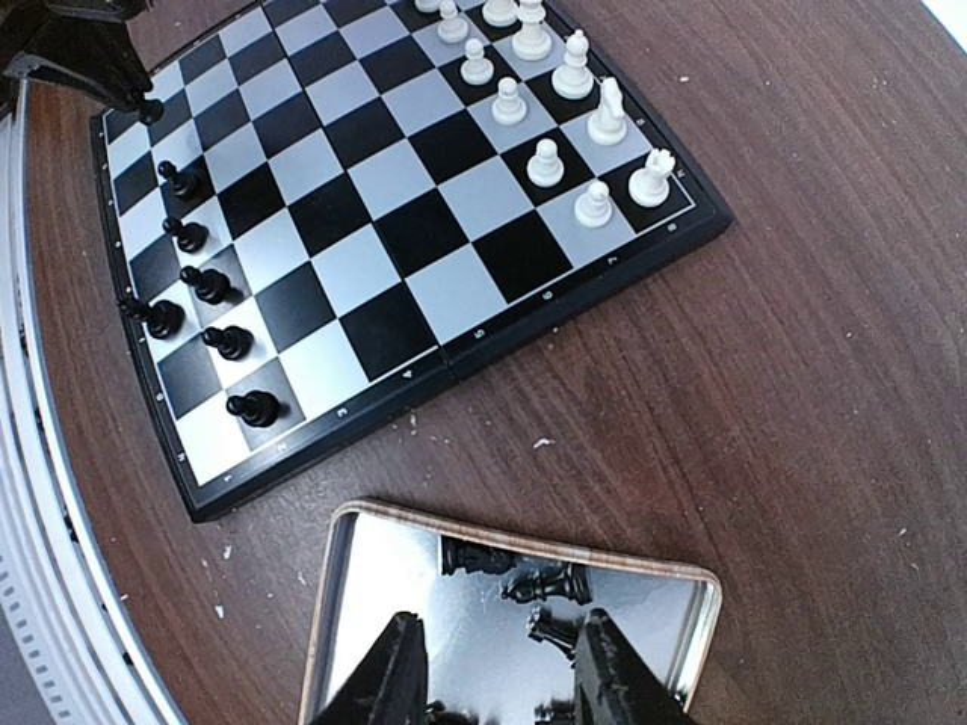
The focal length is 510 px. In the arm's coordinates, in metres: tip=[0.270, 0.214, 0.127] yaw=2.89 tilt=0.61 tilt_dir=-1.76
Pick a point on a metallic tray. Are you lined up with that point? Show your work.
Metallic tray: pixel (491, 672)
Spot straight below the gripper: (510, 549)
Error right in the picture ≈ -0.009 m
Error up in the picture ≈ -0.061 m
Picture right, in the arm's axes = (cos(yaw), sin(yaw)) = (cos(2.89), sin(2.89)) = (-0.969, 0.249)
Picture up, in the arm's axes = (-sin(yaw), cos(yaw)) = (-0.249, -0.969)
Move = error right * picture right + error up * picture up = -0.009 * (-0.969, 0.249) + (-0.061) * (-0.249, -0.969) = (0.024, 0.057) m
Target = tip + move = (0.270, 0.214) + (0.024, 0.057) = (0.294, 0.271) m
Distance to move = sqrt(0.024^2 + 0.057^2) = 0.062 m
Lined up (within 0.02 m)? 0.062 >= 0.02, so no
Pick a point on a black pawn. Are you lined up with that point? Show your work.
Black pawn: pixel (257, 407)
Spot straight below the gripper: (510, 549)
Error right in the picture ≈ -0.103 m
Error up in the picture ≈ 0.056 m
Picture right, in the arm's axes = (cos(yaw), sin(yaw)) = (cos(2.89), sin(2.89)) = (-0.969, 0.249)
Picture up, in the arm's axes = (-sin(yaw), cos(yaw)) = (-0.249, -0.969)
Move = error right * picture right + error up * picture up = -0.103 * (-0.969, 0.249) + 0.056 * (-0.249, -0.969) = (0.086, -0.080) m
Target = tip + move = (0.270, 0.214) + (0.086, -0.080) = (0.356, 0.134) m
Distance to move = sqrt(0.086^2 + (-0.080)^2) = 0.117 m
Lined up (within 0.02 m)? 0.117 >= 0.02, so no
